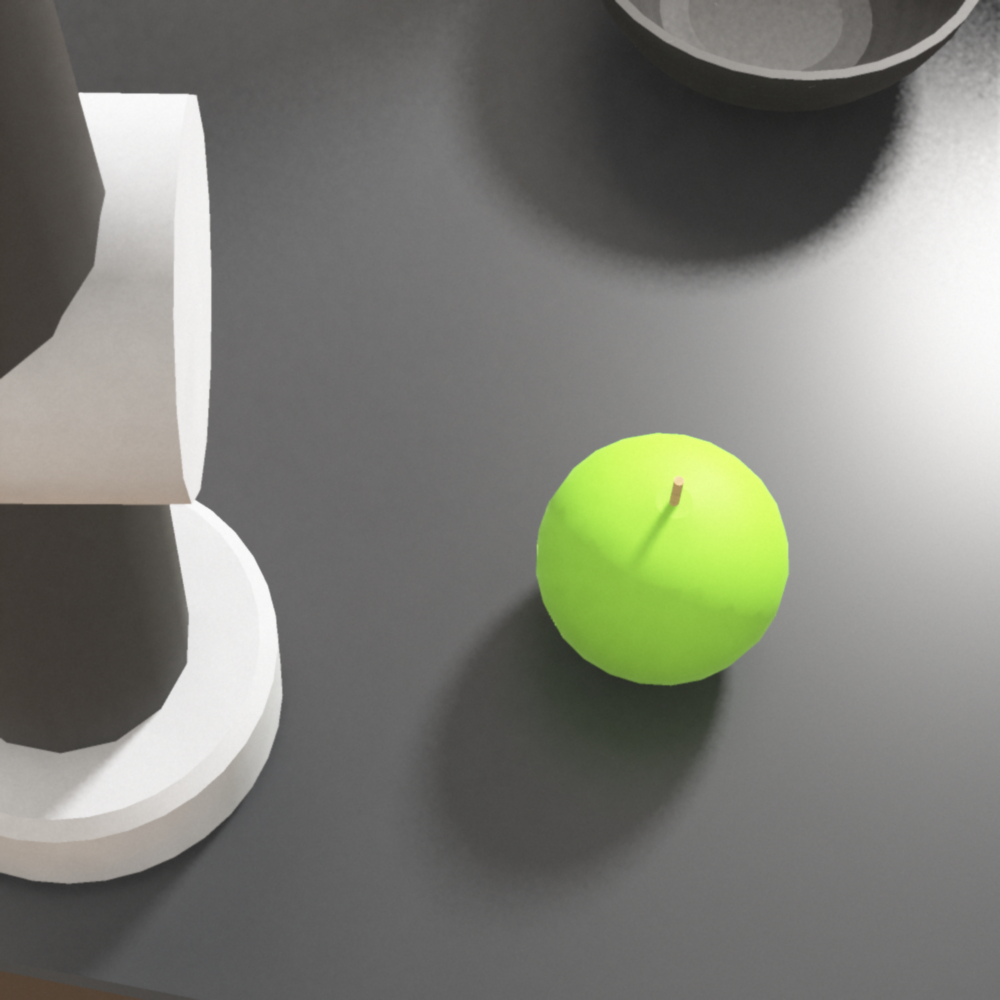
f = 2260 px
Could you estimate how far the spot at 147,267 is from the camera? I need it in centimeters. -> 37.7 centimetres
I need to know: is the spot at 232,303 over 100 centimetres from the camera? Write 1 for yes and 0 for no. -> 0
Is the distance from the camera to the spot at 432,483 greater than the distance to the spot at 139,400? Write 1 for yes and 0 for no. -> 1
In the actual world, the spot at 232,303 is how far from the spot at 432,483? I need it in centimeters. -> 8.0 centimetres
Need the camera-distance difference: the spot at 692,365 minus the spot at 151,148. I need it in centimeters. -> 24.0 centimetres
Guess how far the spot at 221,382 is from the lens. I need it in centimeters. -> 61.5 centimetres
